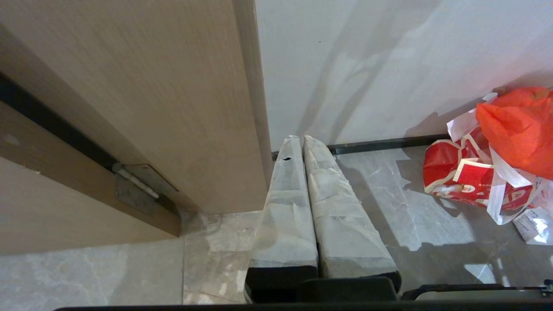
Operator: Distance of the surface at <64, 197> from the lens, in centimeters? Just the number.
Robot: 41
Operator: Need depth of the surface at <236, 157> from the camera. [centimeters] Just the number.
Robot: 47
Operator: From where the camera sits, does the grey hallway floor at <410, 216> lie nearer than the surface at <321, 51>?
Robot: no
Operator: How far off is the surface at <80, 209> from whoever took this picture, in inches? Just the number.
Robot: 18
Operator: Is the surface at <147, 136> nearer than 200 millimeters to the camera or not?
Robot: no
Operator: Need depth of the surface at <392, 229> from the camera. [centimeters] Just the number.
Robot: 77
